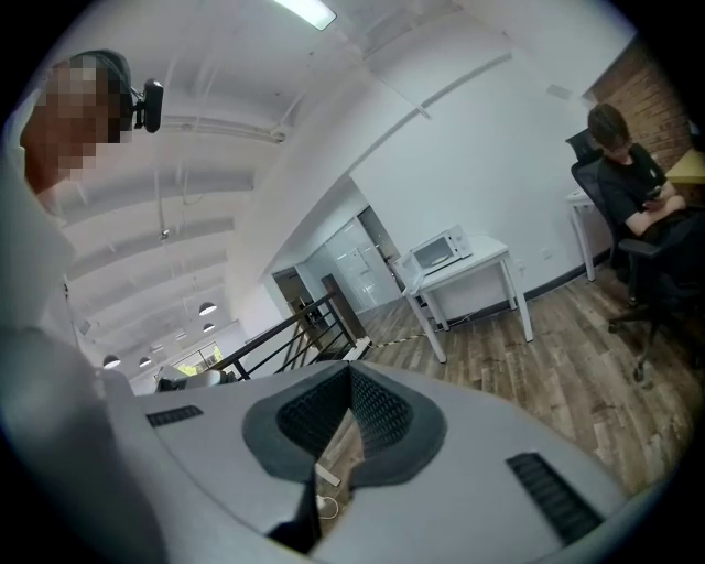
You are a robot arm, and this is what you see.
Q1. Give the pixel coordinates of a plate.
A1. The camera can't see the plate from here.

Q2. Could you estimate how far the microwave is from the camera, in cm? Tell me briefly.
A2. 123 centimeters or so.

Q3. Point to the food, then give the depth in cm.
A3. No food in view, so I can't say.

